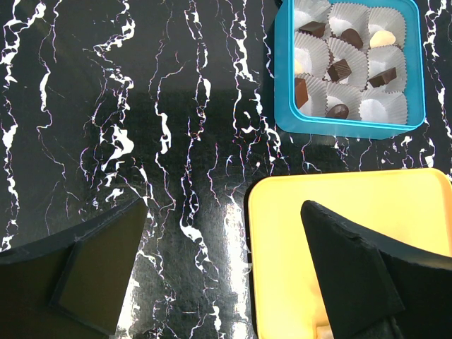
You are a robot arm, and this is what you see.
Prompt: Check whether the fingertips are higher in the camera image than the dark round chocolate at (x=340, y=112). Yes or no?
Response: No

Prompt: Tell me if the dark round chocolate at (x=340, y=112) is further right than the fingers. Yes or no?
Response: Yes

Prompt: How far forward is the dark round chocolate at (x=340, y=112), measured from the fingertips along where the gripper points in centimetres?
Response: 22.5

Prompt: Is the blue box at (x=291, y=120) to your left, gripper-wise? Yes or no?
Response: No

